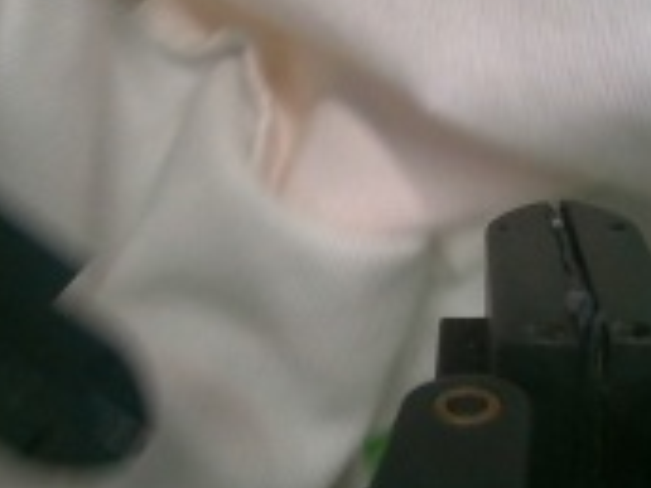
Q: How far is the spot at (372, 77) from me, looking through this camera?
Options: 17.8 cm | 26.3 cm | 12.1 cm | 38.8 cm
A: 12.1 cm
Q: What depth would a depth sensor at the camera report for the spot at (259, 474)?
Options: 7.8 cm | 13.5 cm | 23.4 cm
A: 13.5 cm
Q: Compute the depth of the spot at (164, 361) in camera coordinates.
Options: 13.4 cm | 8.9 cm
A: 13.4 cm
